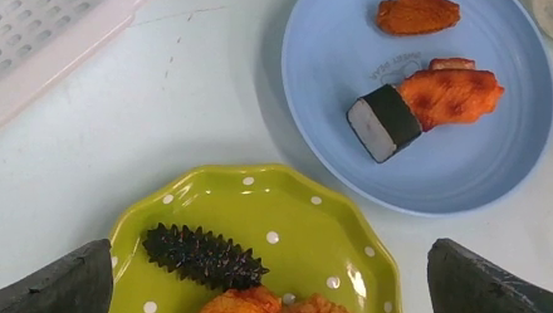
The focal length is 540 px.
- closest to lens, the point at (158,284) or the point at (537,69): The point at (158,284).
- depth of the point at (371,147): 363 mm.
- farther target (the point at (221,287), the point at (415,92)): The point at (415,92).
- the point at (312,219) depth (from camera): 347 mm.
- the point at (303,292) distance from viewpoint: 335 mm.
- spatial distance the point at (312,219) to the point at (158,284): 104 mm.
